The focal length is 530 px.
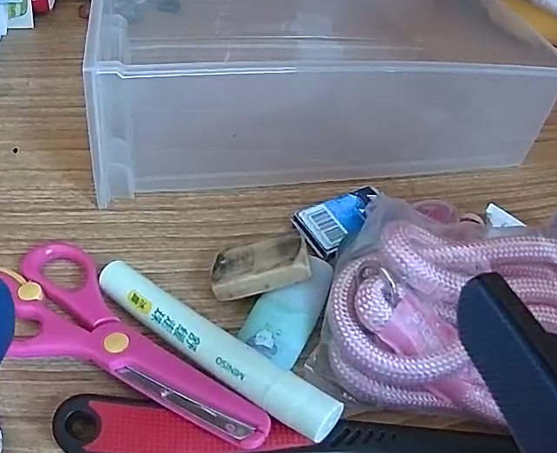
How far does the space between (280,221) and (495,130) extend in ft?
0.431

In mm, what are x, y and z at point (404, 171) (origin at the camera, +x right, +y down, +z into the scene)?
(69, -28, 285)

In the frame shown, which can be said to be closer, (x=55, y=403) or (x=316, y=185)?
(x=55, y=403)

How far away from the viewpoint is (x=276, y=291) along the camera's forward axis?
0.210 meters

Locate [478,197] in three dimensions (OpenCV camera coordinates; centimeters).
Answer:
(11.3, -1.3, 28.6)

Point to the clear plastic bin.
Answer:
(323,69)

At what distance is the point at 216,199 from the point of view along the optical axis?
259 millimetres

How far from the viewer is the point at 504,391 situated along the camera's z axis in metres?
0.091

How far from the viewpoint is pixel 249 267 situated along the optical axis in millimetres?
210

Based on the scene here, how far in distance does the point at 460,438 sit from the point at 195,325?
0.347 feet

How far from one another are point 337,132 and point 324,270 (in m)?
0.069

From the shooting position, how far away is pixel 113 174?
0.768ft

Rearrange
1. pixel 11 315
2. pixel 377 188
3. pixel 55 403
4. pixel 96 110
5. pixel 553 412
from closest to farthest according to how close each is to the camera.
pixel 553 412
pixel 11 315
pixel 55 403
pixel 96 110
pixel 377 188

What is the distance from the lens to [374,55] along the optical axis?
374mm

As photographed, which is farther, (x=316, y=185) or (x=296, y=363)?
(x=316, y=185)

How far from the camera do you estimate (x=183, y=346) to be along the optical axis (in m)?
0.180

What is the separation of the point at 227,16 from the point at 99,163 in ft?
0.584

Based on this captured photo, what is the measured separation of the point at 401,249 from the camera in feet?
0.624
